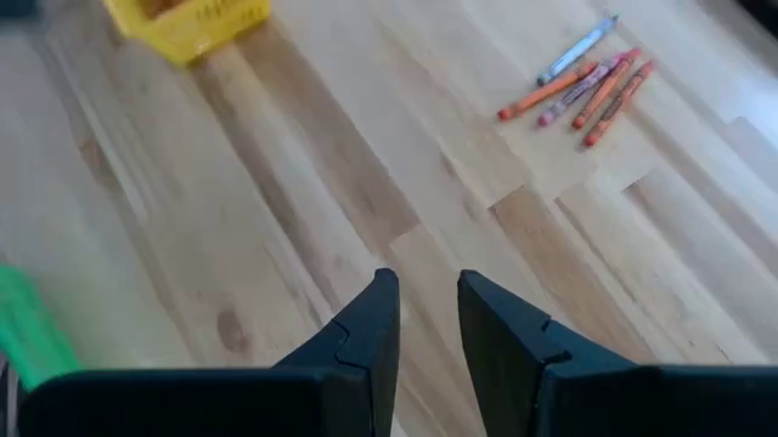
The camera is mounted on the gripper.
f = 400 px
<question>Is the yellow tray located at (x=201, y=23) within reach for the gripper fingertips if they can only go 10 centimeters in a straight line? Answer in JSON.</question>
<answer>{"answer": false}</answer>
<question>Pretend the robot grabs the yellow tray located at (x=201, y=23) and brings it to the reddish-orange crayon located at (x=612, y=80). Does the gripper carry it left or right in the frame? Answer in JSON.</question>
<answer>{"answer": "right"}</answer>
